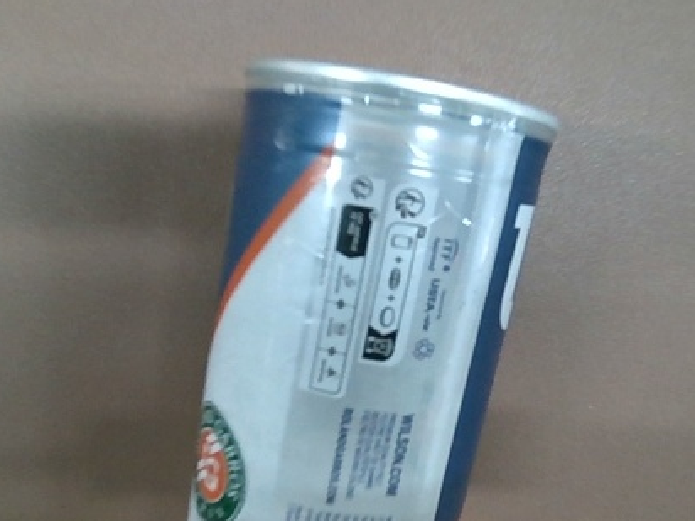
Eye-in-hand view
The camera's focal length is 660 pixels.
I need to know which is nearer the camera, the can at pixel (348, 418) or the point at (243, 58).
The can at pixel (348, 418) is closest.
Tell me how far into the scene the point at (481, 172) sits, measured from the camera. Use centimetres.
13.5 cm.
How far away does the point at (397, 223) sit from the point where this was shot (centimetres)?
Roughly 13.3 cm from the viewpoint.
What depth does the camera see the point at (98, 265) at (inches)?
8.2 in, roughly.
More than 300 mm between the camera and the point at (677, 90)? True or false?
False
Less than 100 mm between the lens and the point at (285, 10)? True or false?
False
